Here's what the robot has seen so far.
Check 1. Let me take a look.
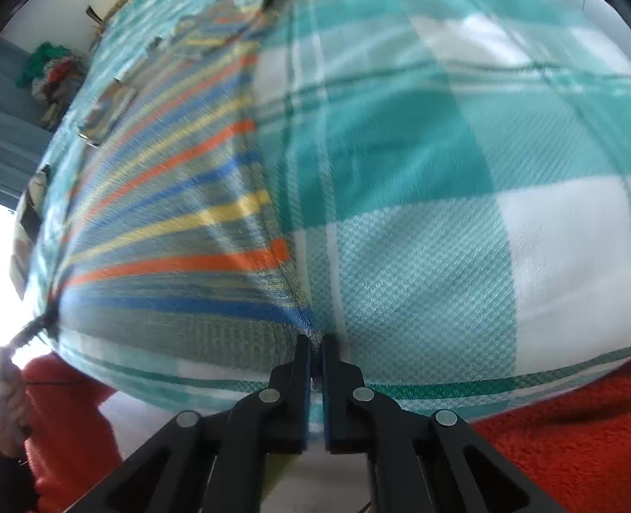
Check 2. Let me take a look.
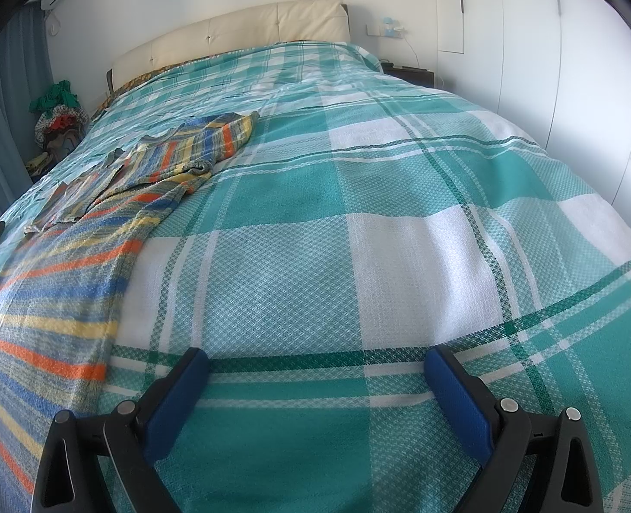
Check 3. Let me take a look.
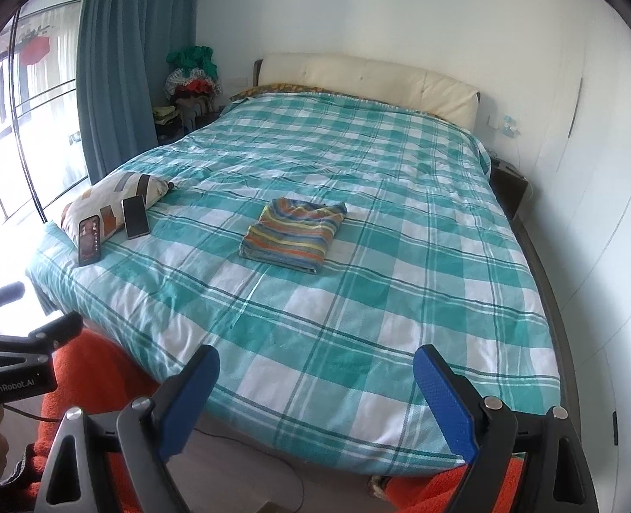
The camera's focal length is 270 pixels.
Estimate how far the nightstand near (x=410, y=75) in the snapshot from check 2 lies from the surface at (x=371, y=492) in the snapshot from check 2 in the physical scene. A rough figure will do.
166 cm

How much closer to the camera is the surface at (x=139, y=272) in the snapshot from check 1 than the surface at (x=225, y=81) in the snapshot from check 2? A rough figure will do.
86 cm

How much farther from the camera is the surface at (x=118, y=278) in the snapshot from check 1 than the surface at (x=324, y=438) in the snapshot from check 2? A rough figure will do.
8 cm

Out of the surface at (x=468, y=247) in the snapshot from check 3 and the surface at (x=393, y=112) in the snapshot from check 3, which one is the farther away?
The surface at (x=393, y=112) in the snapshot from check 3

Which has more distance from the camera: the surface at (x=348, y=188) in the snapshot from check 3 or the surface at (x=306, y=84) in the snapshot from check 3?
The surface at (x=306, y=84) in the snapshot from check 3

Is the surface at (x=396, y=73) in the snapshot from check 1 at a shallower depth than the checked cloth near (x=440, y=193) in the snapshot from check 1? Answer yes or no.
No

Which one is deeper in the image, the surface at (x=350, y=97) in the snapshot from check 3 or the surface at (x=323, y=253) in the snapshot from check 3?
The surface at (x=350, y=97) in the snapshot from check 3

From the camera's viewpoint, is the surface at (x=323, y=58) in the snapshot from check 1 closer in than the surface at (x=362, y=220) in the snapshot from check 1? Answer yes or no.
No

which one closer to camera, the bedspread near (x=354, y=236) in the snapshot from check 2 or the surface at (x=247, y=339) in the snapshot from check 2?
The surface at (x=247, y=339) in the snapshot from check 2

